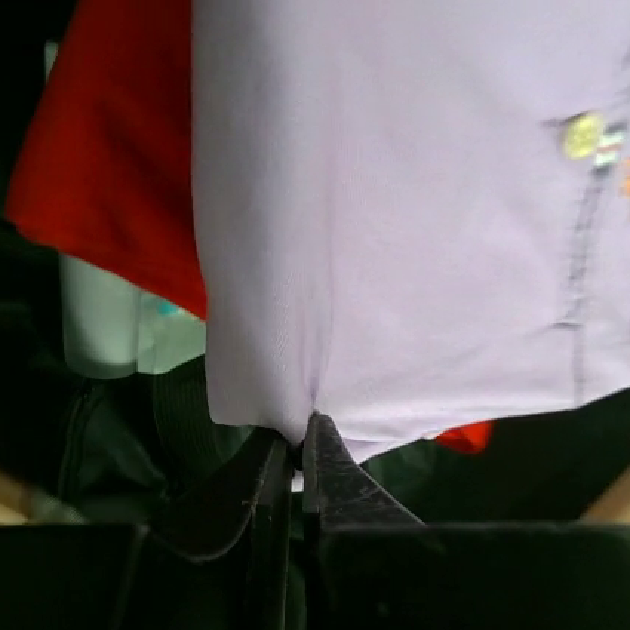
The approach-axis offset between the TCP and the red cloth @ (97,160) is 0.057 m.
To be level with the lilac fabric garment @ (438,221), the gripper must still advance 0.103 m.
In the left-right direction, the lilac fabric garment is displaced from the claw by 0.051 m to the right.
To be in line with the red cloth, the fingertips should slide 0.054 m to the left.
